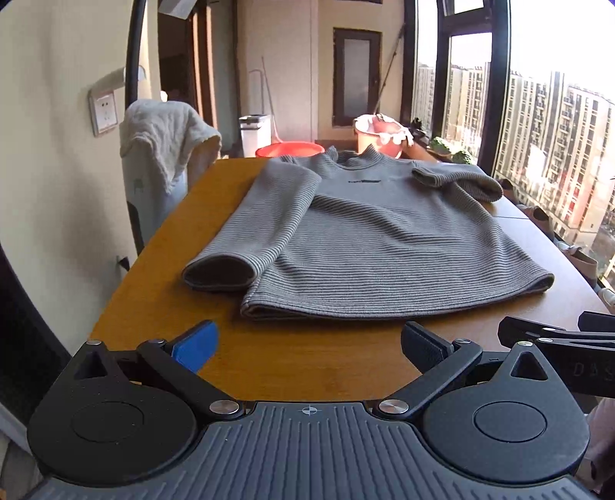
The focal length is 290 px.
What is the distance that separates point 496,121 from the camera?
1.117 meters

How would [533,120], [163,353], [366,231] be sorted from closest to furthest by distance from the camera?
1. [163,353]
2. [366,231]
3. [533,120]

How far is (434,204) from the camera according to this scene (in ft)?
1.330

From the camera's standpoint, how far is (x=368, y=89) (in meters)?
2.294

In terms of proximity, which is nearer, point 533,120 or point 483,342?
point 483,342

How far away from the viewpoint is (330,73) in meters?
2.205

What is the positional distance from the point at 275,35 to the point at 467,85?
5.341ft

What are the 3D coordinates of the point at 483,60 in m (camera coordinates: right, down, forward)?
(1.000, -1.099, 1.130)

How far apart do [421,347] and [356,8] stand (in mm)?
2811

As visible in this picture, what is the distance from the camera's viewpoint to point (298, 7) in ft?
5.889

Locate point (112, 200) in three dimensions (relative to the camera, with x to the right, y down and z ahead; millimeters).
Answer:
(-503, -136, 610)

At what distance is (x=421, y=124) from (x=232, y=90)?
1659 mm

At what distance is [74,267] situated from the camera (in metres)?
0.472

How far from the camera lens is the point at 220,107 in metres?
2.136

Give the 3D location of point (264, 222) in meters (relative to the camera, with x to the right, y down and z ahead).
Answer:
(-0.051, -0.036, 0.330)

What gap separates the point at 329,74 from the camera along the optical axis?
7.259 feet

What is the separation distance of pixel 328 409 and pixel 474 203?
427 mm

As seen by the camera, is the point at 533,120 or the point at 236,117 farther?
the point at 236,117

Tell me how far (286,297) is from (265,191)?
19.4 centimetres

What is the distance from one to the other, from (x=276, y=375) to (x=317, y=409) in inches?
5.67

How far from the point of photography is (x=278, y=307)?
0.220m

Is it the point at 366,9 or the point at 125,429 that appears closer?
the point at 125,429

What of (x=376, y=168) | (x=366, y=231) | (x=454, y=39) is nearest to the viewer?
(x=366, y=231)
